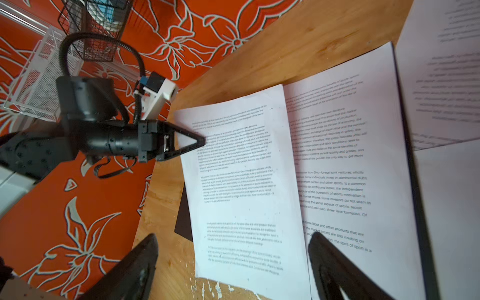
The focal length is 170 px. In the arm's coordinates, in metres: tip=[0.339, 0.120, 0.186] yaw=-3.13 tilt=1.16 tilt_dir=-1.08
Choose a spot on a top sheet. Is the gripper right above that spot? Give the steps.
Top sheet: pixel (241, 182)
Where the gripper would land: (337, 239)
Gap right in the picture ≈ -0.127 m
Gap up in the picture ≈ 0.086 m
Picture right, in the arm's axes = (cos(yaw), sin(yaw)) = (cos(-3.13), sin(-3.13)) = (-1.000, -0.012)
Picture up, in the arm's axes = (-sin(yaw), cos(yaw)) = (0.012, -1.000)
Move = gap right × picture right + gap up × picture up = -0.127 × (-1.000, -0.012) + 0.086 × (0.012, -1.000) = (0.128, -0.084) m
New position = tip + move = (0.339, 0.120) + (0.128, -0.084) = (0.467, 0.036) m
Length of the move = √(0.128² + (-0.084)²) = 0.153 m
Lined up (within 0.02 m)? 0.153 ≥ 0.02, so no
